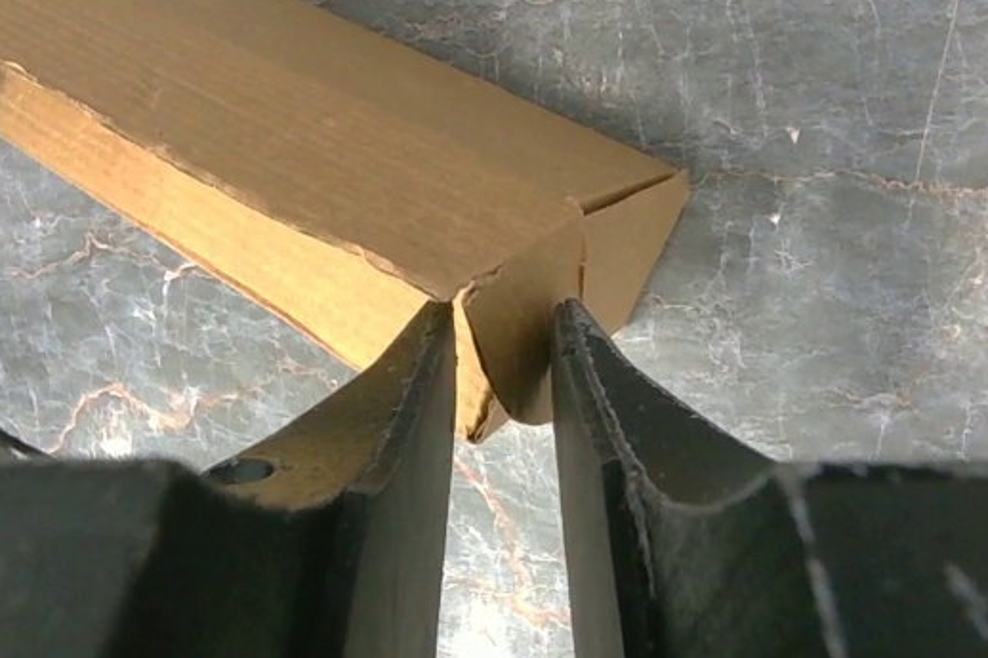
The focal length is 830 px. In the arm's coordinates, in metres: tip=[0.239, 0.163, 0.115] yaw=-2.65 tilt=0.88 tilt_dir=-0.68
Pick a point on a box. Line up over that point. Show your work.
Box: at (349, 176)
Going straight down, the gripper lands at: (634, 257)
Offset right in the picture ≈ -0.027 m
Offset up in the picture ≈ 0.024 m
Picture right, in the arm's axes = (cos(yaw), sin(yaw)) = (cos(-2.65), sin(-2.65)) = (-0.882, -0.472)
Picture up, in the arm's axes = (-sin(yaw), cos(yaw)) = (0.472, -0.882)
Move = offset right · picture right + offset up · picture up = -0.027 · (-0.882, -0.472) + 0.024 · (0.472, -0.882) = (0.035, -0.008) m
New position = tip + move = (0.239, 0.163) + (0.035, -0.008) = (0.274, 0.155) m
Length of the move = √(0.035² + (-0.008)²) = 0.036 m
Lined up before moving (within 0.02 m)? 0.036 ≥ 0.02, so no
